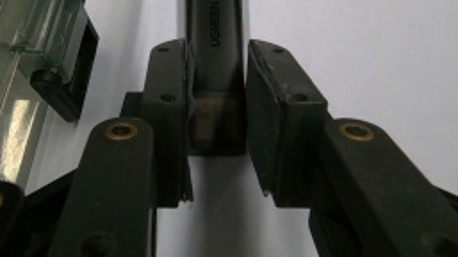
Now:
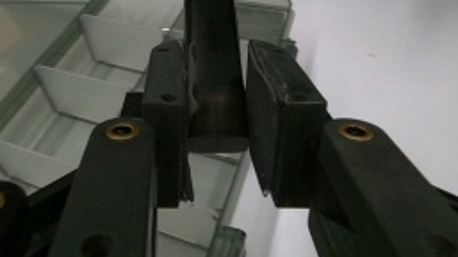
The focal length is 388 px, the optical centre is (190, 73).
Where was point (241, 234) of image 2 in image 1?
out of view
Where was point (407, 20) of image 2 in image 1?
out of view
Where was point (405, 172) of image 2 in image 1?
on the gripper
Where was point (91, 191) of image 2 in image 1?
on the gripper
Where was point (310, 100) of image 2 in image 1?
on the gripper
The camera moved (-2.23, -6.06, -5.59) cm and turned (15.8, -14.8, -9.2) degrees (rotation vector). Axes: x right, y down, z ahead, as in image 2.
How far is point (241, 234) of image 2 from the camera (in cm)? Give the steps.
Match in image 1: out of view, so can't triangulate
Depth by eye ≈ 15.8 cm
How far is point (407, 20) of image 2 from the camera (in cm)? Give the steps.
Match in image 1: out of view, so can't triangulate
Depth by eye ≈ 28.5 cm
